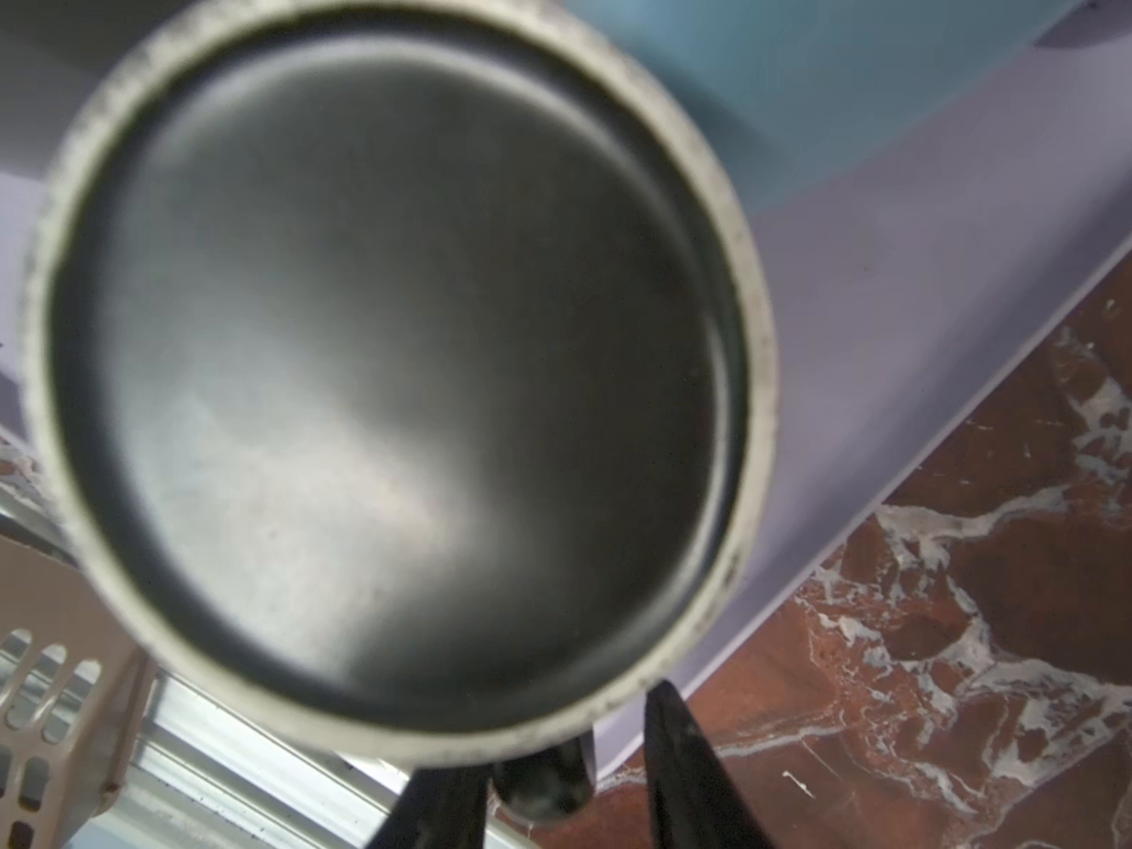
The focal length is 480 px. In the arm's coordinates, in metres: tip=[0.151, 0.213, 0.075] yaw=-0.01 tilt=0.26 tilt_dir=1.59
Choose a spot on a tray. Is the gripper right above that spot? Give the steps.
Tray: at (936, 257)
Spot straight below the gripper: (558, 545)
Offset right in the picture ≈ 0.111 m
Offset up in the picture ≈ 0.086 m
Picture right, in the arm's axes = (cos(yaw), sin(yaw)) = (cos(-0.01), sin(-0.01)) = (1.000, -0.010)
Picture up, in the arm's axes = (-sin(yaw), cos(yaw)) = (0.010, 1.000)
Move = offset right · picture right + offset up · picture up = 0.111 · (1.000, -0.010) + 0.086 · (0.010, 1.000) = (0.112, 0.085) m
New position = tip + move = (0.151, 0.213) + (0.112, 0.085) = (0.263, 0.298) m
Distance to move = √(0.112² + 0.085²) = 0.141 m
Lined up (within 0.02 m)? 0.141 ≥ 0.02, so no
